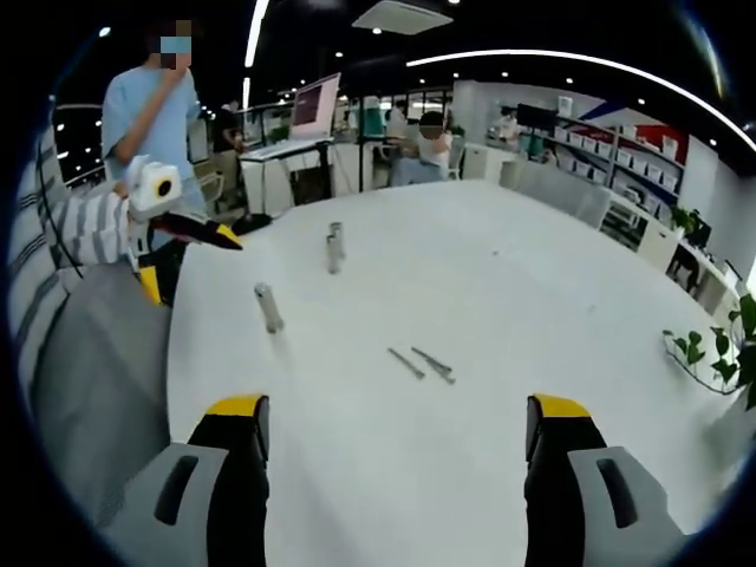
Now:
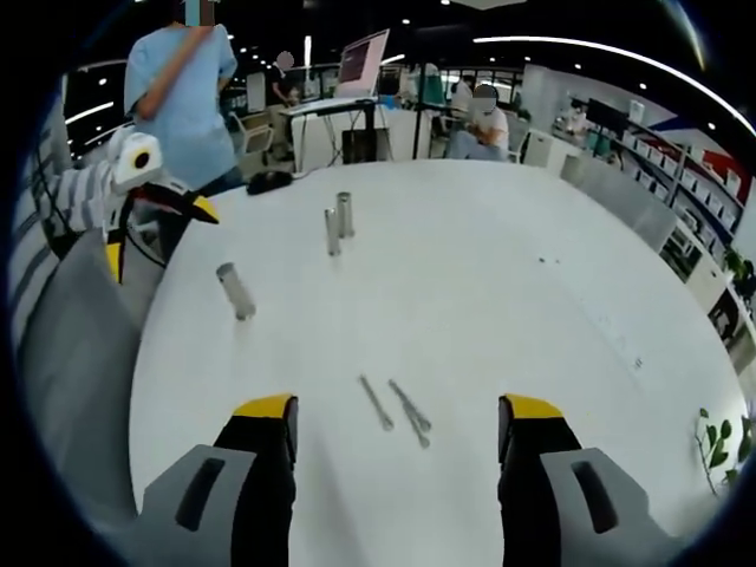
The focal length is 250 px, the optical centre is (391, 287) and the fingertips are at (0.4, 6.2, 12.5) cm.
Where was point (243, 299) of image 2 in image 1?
[274, 315]
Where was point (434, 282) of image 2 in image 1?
[420, 281]
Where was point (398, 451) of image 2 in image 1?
[434, 392]
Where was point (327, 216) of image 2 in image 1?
[329, 241]
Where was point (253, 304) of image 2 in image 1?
[281, 319]
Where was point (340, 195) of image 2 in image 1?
[333, 225]
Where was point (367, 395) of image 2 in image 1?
[398, 359]
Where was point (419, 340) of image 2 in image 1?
[423, 318]
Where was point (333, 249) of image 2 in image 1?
[333, 268]
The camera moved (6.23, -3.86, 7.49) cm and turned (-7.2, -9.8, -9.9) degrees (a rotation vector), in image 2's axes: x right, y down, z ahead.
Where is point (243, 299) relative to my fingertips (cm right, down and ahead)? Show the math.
In image 1: (274, 315)
Lens distortion: too large to triangulate
Depth by eye ≈ 22.4 cm
Right of the camera ≈ -15.0 cm
Down from the camera ≈ 1.2 cm
Offset = (right, down, depth) - fingertips = (-15.0, 1.2, 22.4) - (0.4, 6.2, 12.5) = (-15.4, -5.0, 9.9) cm
Is that point where the fingertips would close? no
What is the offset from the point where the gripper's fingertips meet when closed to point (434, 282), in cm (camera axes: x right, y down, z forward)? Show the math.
In image 1: (420, 281)
Lens distortion: small
Without the rotation = (420, 281) rotated by (7.2, 9.8, 9.9) degrees = (468, 258)
Shift in x = 468 - 434 = 34 px
Pixels from centre = 468 - 391 = 77 px
Depth = (focal length * move right - pixels from centre * move ahead) / shift = (250 * 6.23 - 77 * 7.49) / 34 = (1557.5 - 576.73) / 34 = 980.77 / 34 = 28.8 cm
Right of the camera = (x - centre x) * depth / focal length = (434 - 391) * 28.8 / 250 = 5.0 cm
Down from the camera = (y - centre y) * depth / focal length = (282 - 287) * 28.8 / 250 = -0.6 cm
Offset = (right, down, depth) - fingertips = (5.0, -0.6, 28.8) - (0.4, 6.2, 12.5) = (4.6, -6.8, 16.3) cm
Is that point where the fingertips would close? no
